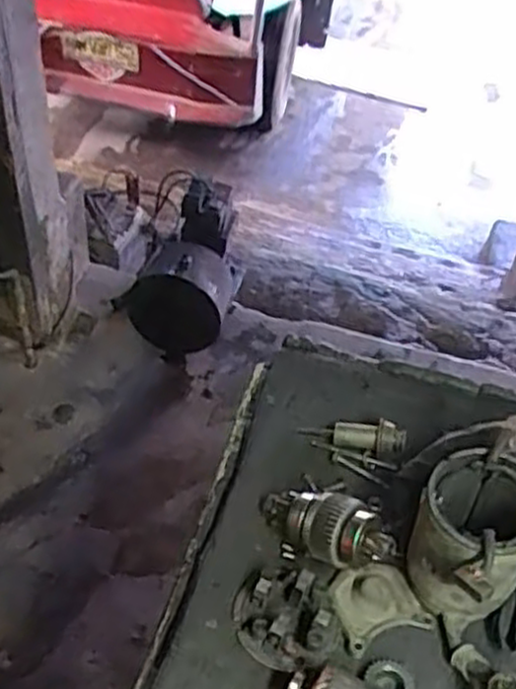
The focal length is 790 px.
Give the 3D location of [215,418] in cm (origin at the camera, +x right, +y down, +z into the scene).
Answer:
(-9.7, 16.9, 178.1)

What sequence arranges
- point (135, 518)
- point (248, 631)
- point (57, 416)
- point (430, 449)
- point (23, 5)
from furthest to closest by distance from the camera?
point (57, 416) → point (135, 518) → point (23, 5) → point (430, 449) → point (248, 631)

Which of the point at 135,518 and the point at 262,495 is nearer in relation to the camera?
the point at 262,495

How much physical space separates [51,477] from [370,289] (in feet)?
4.112

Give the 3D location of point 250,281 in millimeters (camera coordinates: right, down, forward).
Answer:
(-26, -195, 2515)

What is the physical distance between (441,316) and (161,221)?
918 millimetres

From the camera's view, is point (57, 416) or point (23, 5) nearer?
point (23, 5)

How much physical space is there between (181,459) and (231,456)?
0.984m

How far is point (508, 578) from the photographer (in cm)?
52.5

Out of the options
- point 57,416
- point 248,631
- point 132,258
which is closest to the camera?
point 248,631

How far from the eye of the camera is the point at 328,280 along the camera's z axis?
247.6cm

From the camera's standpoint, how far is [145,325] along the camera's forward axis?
1854mm

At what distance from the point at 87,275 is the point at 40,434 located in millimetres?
548

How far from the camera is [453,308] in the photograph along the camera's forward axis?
2.491 meters

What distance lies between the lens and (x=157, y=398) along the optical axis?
5.964ft

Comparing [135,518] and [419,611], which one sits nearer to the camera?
[419,611]

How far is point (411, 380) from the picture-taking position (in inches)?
28.98

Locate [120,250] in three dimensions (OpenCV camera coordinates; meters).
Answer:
(-0.377, -0.255, 2.173)

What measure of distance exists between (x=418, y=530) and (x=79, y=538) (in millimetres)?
1134

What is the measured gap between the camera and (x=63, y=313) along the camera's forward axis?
1.850m

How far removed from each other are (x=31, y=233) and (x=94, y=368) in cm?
36.6

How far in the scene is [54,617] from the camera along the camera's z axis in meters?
1.409

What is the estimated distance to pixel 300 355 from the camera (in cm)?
75.4
